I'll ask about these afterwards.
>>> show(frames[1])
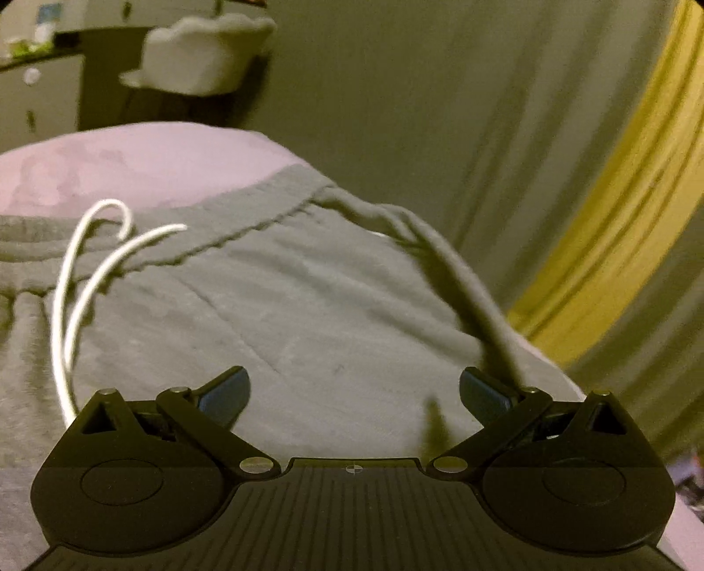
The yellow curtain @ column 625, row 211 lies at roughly 64.5 cm from the camera.
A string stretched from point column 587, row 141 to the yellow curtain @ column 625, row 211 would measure 21.7 cm.
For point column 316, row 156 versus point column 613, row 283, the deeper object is point column 316, row 156.
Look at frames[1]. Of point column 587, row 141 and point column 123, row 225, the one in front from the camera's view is point column 123, row 225.
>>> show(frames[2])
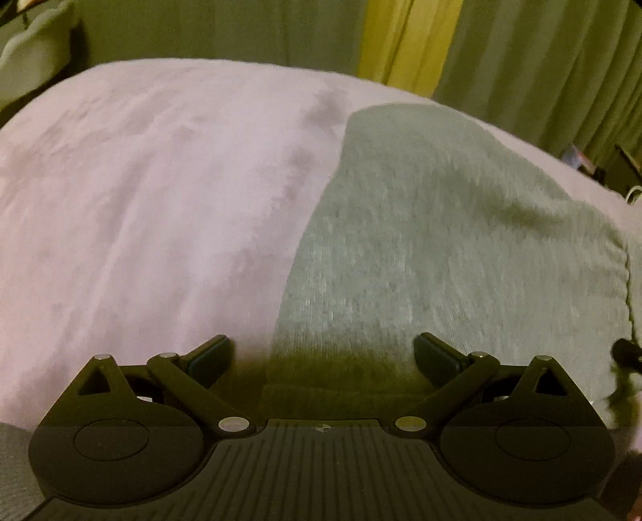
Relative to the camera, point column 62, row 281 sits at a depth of 14.4 cm.
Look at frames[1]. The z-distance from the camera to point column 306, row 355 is 19.3 cm.
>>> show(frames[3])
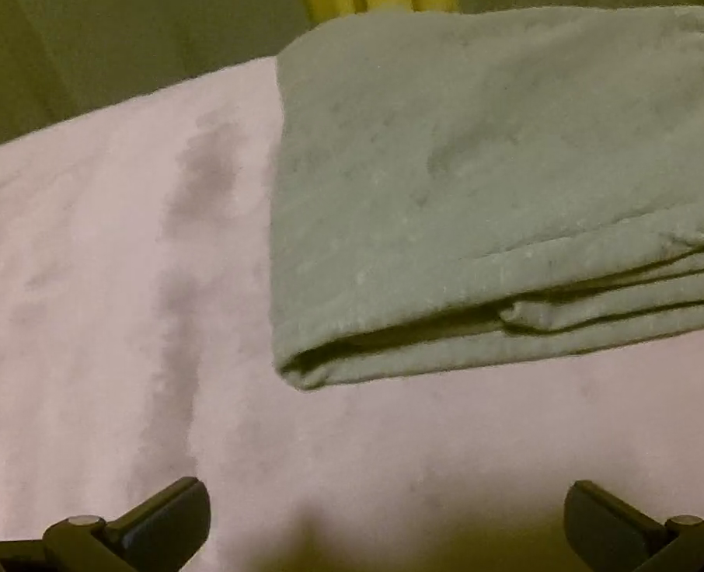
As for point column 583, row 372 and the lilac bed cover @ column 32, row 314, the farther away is the lilac bed cover @ column 32, row 314.
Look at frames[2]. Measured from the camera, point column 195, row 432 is 5.5 cm away.
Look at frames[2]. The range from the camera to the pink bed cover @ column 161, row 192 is 19.2 cm.
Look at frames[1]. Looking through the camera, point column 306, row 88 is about 105.9 cm away.
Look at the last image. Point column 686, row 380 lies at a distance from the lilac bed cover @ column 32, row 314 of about 35.6 cm.
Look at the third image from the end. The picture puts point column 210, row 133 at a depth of 38.1 cm.
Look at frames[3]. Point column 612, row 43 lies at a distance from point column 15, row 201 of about 43.2 cm.
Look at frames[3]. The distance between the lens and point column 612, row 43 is 29.5 cm.
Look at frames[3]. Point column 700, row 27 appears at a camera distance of 28.0 cm.
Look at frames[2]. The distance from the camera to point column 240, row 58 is 97.0 cm.
